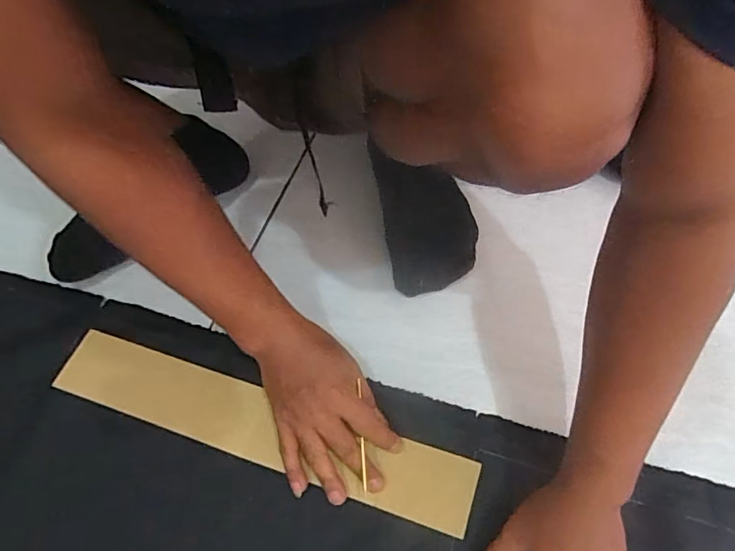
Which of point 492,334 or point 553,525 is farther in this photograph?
point 492,334

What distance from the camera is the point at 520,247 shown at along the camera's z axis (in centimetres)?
53.0

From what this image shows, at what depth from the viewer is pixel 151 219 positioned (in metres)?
0.366

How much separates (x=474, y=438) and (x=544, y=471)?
2.70 inches

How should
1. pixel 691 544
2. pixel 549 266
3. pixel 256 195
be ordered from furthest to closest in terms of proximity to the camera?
pixel 256 195
pixel 549 266
pixel 691 544

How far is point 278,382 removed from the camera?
0.440 m

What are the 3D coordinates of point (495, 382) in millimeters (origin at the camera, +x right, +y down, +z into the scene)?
(131, 108, 475)

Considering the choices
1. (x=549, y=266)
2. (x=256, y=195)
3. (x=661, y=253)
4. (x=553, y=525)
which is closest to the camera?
(x=661, y=253)

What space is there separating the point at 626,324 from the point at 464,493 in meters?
0.233

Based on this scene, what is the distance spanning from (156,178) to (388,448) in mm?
299

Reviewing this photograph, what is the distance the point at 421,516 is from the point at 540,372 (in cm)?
17.8

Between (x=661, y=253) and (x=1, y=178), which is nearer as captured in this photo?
(x=661, y=253)

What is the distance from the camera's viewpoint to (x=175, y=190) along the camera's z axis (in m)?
0.373

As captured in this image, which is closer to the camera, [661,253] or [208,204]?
[661,253]

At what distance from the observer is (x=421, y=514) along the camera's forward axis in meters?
0.427

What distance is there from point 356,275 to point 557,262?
22.2cm

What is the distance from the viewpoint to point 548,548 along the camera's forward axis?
344 millimetres

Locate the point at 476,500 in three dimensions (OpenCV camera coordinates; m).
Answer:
(0.099, 0.202, 0.424)

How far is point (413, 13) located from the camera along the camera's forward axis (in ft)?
0.849

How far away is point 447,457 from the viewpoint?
17.55 inches

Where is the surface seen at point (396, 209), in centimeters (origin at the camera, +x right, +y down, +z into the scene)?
(3.6, -7.6, 55.6)

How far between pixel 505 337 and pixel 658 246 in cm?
25.0

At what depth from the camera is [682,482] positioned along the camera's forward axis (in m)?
0.408
